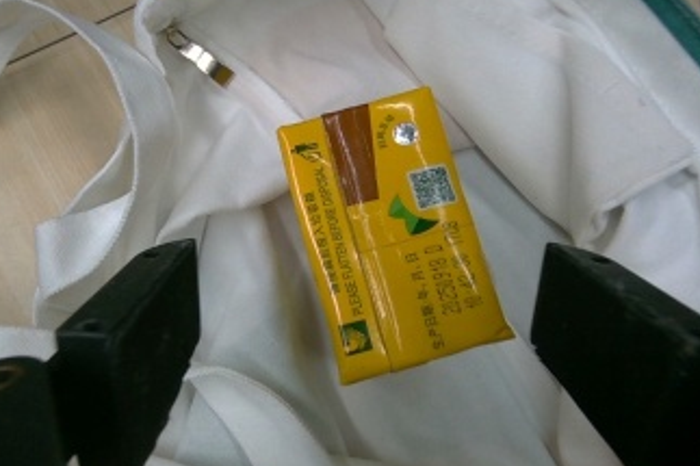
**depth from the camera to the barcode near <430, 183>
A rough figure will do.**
11 cm from the camera.

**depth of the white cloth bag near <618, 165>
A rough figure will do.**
17 cm from the camera.

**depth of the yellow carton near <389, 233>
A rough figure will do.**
11 cm from the camera.

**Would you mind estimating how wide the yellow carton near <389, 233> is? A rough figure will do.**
My estimate is 4 cm.

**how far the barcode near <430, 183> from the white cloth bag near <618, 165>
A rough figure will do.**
Approximately 10 cm.

